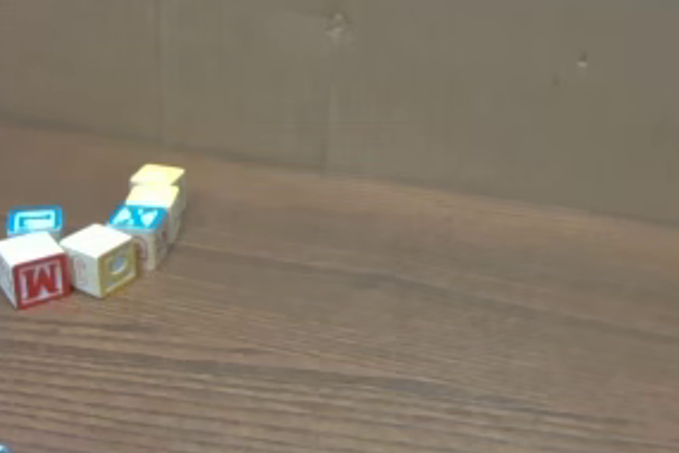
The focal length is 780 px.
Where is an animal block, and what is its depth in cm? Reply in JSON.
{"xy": [101, 249], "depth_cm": 44.8}
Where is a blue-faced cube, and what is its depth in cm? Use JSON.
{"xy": [32, 220], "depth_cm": 46.7}
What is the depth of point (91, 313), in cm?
44.1
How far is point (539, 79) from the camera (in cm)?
58.9
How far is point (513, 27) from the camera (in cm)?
57.8
